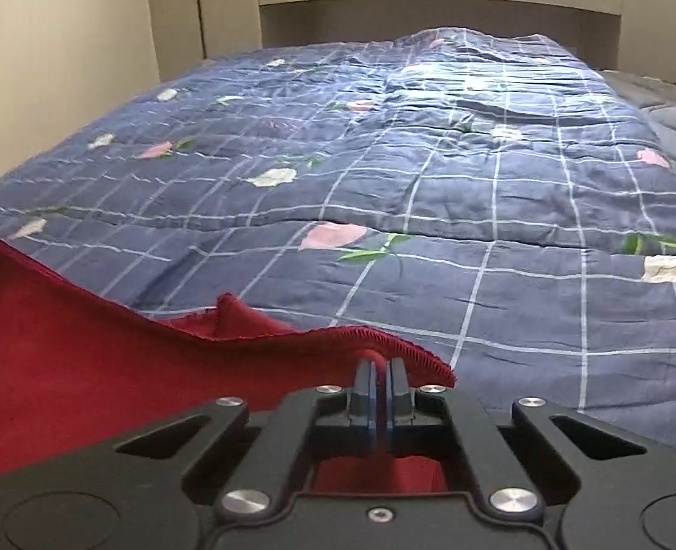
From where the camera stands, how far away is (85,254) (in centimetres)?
36.5

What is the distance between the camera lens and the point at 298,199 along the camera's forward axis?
15.42 inches

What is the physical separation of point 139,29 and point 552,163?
1899 millimetres

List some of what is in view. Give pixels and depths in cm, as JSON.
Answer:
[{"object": "red garment", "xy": [40, 358], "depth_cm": 20.8}, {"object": "blue quilt", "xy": [498, 218], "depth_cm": 33.4}]

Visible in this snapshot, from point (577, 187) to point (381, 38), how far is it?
158.5 cm

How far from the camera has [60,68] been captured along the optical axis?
51.64 inches

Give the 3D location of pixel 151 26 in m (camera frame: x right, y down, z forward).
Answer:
(-0.862, -1.092, 1.706)

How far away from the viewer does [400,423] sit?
9.7 centimetres

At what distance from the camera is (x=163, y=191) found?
45.9 cm

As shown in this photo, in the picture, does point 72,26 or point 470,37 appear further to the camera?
point 72,26

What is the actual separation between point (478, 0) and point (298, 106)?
121.4 centimetres

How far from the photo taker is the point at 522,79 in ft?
2.236

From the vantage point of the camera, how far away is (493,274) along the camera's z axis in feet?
0.915

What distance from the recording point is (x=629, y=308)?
0.775ft

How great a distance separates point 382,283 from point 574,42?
5.426 feet

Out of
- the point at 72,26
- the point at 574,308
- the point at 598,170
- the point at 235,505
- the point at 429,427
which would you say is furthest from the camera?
the point at 72,26

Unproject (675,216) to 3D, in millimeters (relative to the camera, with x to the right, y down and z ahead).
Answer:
(284, -48, 307)

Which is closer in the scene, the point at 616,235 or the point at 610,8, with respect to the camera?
the point at 616,235
